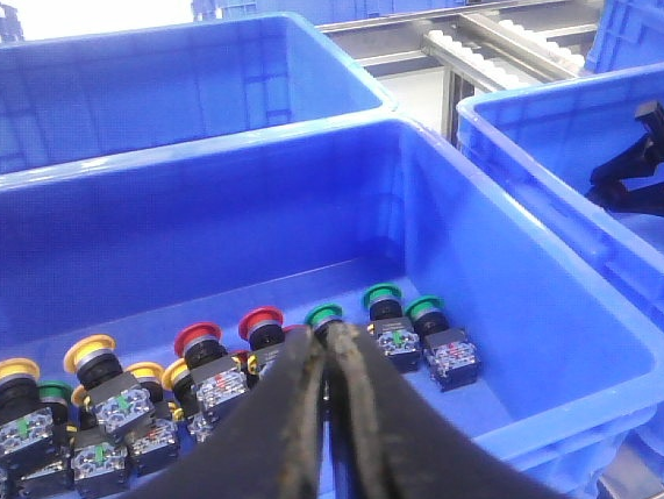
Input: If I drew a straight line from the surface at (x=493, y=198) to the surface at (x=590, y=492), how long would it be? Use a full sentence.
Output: The segment joining the surface at (x=493, y=198) and the surface at (x=590, y=492) has a length of 7.7 inches.
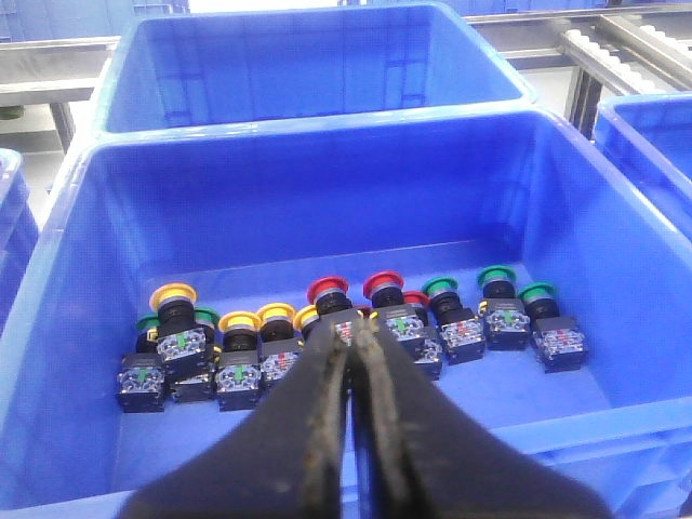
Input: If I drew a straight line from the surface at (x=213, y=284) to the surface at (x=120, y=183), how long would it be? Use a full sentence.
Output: The segment joining the surface at (x=213, y=284) and the surface at (x=120, y=183) has a length of 5.3 inches.
